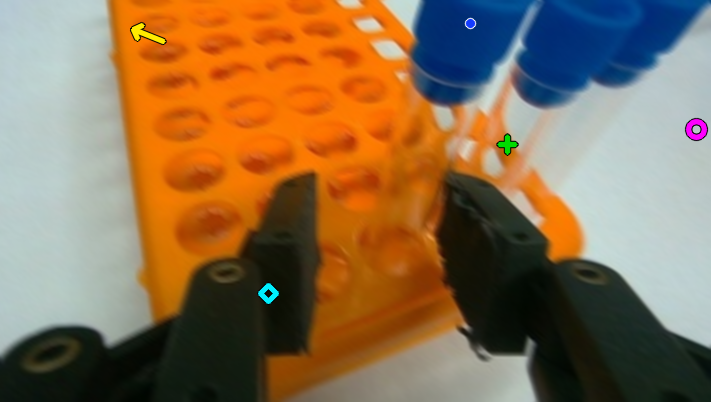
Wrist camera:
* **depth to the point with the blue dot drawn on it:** 0.057 m.
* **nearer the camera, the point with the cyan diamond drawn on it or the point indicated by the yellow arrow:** The point with the cyan diamond drawn on it.
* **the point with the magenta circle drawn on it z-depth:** 0.246 m.
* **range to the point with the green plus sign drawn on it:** 0.095 m.
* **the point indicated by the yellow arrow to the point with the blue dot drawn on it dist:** 0.166 m.
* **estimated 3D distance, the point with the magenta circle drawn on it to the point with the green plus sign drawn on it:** 0.228 m.
